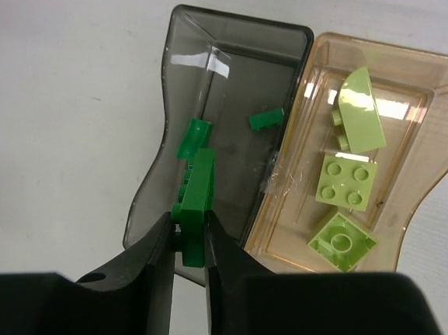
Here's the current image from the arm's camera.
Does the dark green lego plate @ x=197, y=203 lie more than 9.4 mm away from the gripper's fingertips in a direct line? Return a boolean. True
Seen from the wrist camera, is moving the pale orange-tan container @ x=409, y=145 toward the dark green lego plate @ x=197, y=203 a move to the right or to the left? Left.
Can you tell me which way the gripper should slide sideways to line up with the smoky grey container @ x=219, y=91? Right.
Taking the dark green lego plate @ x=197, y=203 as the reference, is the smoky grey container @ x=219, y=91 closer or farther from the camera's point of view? Farther.
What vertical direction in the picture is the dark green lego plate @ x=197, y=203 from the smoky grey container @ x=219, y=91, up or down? Down.
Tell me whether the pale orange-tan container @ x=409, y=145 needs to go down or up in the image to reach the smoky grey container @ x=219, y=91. Up.
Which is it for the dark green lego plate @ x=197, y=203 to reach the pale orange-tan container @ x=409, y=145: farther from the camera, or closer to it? Farther.
